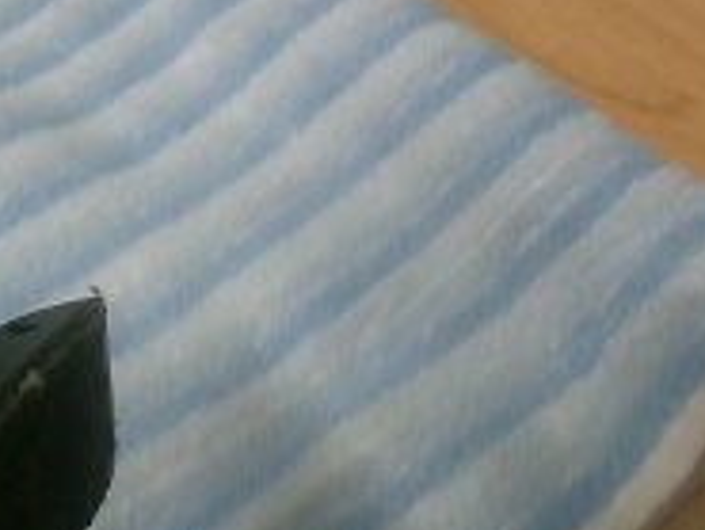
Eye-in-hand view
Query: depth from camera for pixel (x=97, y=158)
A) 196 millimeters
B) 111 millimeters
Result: A
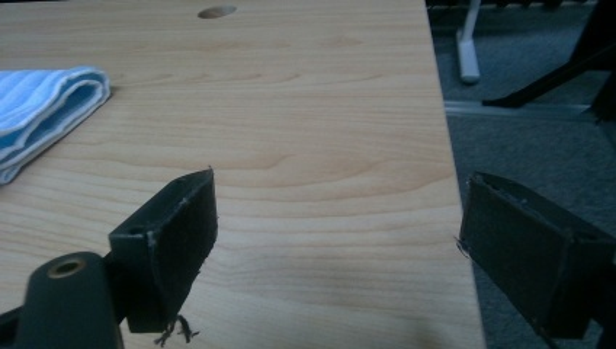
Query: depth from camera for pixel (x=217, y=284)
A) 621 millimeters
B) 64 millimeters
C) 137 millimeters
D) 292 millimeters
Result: C
